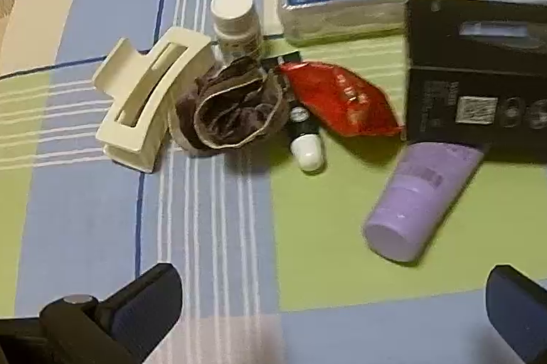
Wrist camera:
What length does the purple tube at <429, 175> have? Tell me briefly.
0.065 metres, roughly.
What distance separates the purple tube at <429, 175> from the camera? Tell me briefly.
Maybe 0.247 metres.
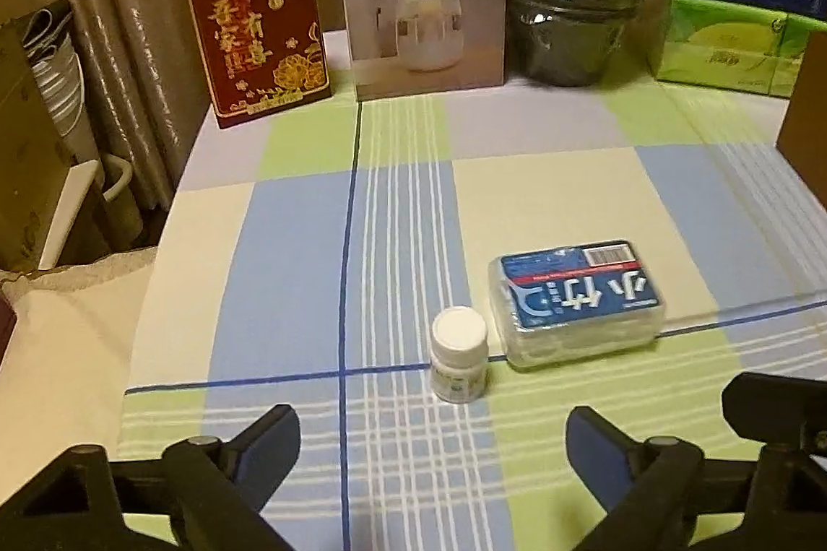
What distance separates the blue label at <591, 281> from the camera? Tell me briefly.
Maybe 0.268 metres.
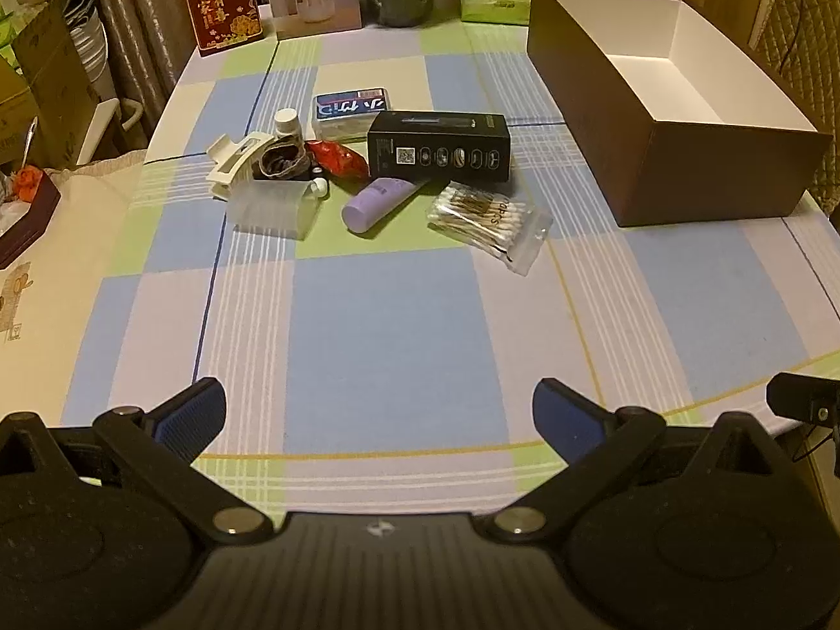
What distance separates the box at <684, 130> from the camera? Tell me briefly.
Maybe 0.313 metres.
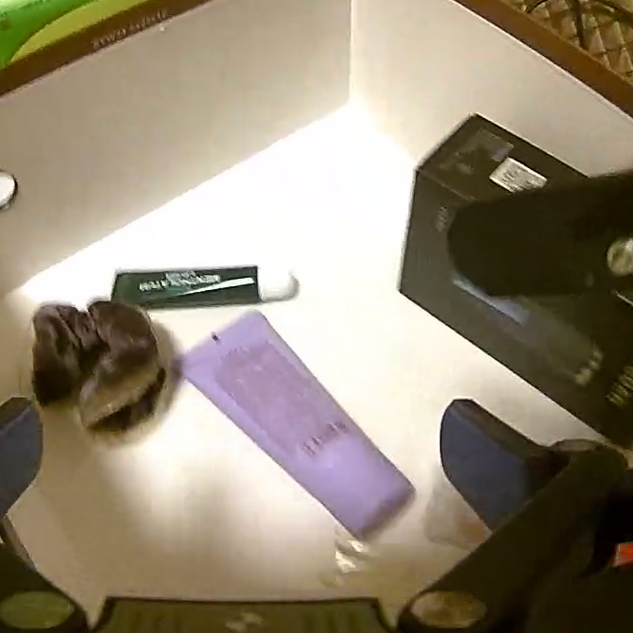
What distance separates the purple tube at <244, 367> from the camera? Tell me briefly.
Maybe 0.285 metres.
